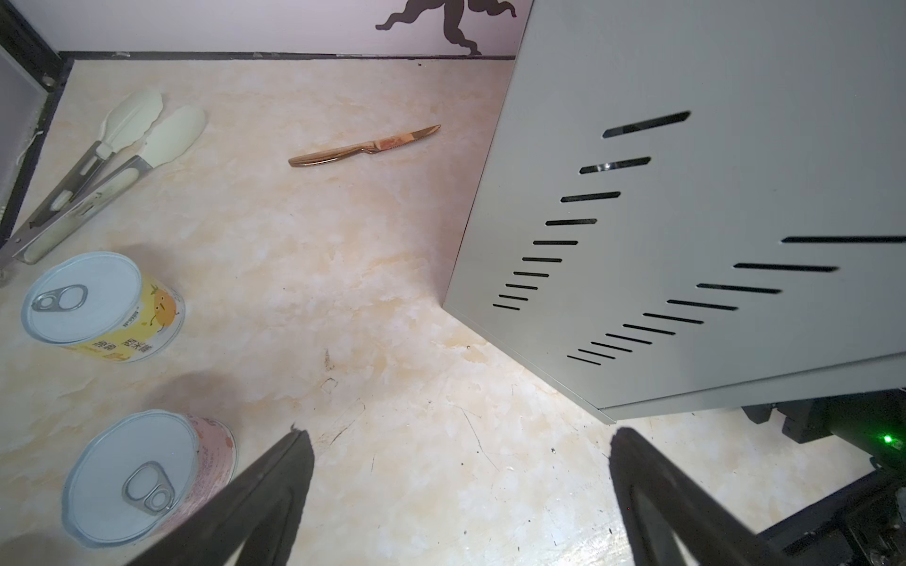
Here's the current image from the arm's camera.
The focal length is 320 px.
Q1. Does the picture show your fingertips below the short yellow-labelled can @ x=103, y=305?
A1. Yes.

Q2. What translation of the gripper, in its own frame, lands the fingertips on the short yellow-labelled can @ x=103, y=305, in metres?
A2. 0.278 left / 0.049 down / 0.154 forward

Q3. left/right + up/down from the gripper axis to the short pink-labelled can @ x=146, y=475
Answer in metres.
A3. 0.205 left / 0.121 down

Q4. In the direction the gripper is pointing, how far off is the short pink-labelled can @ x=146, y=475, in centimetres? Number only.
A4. 7.2

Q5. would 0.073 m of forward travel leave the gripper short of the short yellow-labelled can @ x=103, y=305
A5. Yes.

